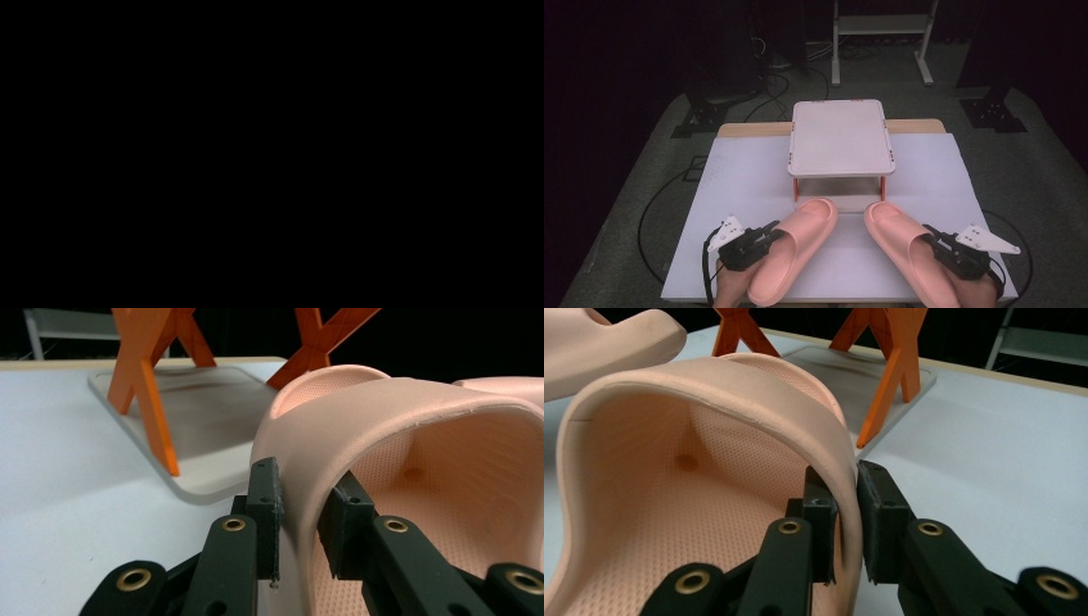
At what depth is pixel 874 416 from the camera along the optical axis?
0.818 ft

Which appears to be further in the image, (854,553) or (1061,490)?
(1061,490)

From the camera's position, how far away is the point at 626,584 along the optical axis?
0.108 meters

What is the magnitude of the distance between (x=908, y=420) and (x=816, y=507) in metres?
0.270

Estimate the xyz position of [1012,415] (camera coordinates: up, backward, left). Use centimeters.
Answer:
(5.4, -32.0, -22.8)

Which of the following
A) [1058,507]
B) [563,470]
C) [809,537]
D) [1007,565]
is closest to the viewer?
[809,537]

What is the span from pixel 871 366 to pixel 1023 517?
11.39 inches

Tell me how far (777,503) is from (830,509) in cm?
10.0

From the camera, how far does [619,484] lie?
117 mm

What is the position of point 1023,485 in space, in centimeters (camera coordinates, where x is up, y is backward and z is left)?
(-2.0, -23.2, -17.4)

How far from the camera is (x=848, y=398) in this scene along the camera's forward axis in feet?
1.112

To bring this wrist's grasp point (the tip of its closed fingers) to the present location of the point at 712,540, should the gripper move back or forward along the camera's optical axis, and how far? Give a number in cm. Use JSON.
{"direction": "forward", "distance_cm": 3.4}

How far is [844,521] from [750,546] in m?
0.086

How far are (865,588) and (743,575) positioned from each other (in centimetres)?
12.4

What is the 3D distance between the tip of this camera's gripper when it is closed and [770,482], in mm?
70

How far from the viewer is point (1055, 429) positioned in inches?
11.60

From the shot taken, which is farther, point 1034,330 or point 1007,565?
point 1034,330

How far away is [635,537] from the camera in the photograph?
4.96 inches

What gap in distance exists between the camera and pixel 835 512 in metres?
0.078

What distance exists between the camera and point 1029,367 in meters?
1.874

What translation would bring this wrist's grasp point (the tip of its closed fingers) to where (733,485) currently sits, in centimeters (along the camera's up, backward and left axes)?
(-0.8, -6.0, 6.0)

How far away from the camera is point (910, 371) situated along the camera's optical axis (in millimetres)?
283

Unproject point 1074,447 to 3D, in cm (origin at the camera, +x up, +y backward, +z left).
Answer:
(1.4, -27.1, -25.3)

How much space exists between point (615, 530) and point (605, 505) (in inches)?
0.60

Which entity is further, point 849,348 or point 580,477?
point 849,348

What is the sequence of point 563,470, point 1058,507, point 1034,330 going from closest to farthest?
point 563,470, point 1058,507, point 1034,330

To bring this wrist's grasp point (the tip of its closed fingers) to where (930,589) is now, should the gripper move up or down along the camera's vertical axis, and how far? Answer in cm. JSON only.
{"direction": "down", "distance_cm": 1.8}
